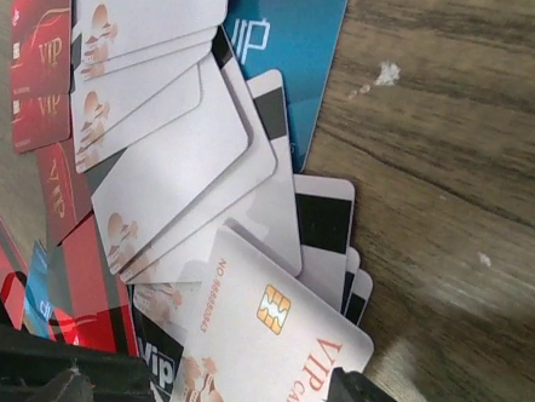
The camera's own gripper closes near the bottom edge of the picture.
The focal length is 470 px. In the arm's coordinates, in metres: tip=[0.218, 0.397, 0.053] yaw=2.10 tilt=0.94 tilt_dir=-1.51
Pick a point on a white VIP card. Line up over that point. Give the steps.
White VIP card: at (259, 323)
Spot straight below the gripper: (313, 364)
Error right in the image ≈ -0.018 m
Error up in the image ≈ 0.007 m
Image right, in the arm's axes = (cos(yaw), sin(yaw)) = (cos(2.10), sin(2.10)) = (-0.505, 0.863)
Image up, in the arm's axes = (-sin(yaw), cos(yaw)) = (-0.863, -0.505)
Move = error right · image right + error up · image up = -0.018 · (-0.505, 0.863) + 0.007 · (-0.863, -0.505) = (0.003, -0.019) m
Goal = tip + move = (0.218, 0.397) + (0.003, -0.019) = (0.221, 0.378) m
Distance to move = √(0.003² + (-0.019)²) = 0.019 m
Lined up before moving (within 0.02 m)? 0.019 < 0.02, so yes
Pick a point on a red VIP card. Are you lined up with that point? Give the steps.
Red VIP card: at (41, 12)
Spot straight below the gripper: (313, 364)
Error right in the image ≈ -0.161 m
Error up in the image ≈ 0.131 m
Image right, in the arm's axes = (cos(yaw), sin(yaw)) = (cos(2.10), sin(2.10)) = (-0.505, 0.863)
Image up, in the arm's axes = (-sin(yaw), cos(yaw)) = (-0.863, -0.505)
Move = error right · image right + error up · image up = -0.161 · (-0.505, 0.863) + 0.131 · (-0.863, -0.505) = (-0.032, -0.205) m
Goal = tip + move = (0.218, 0.397) + (-0.032, -0.205) = (0.186, 0.192) m
Distance to move = √((-0.032)² + (-0.205)²) = 0.207 m
Lined up (within 0.02 m)? 0.207 ≥ 0.02, so no
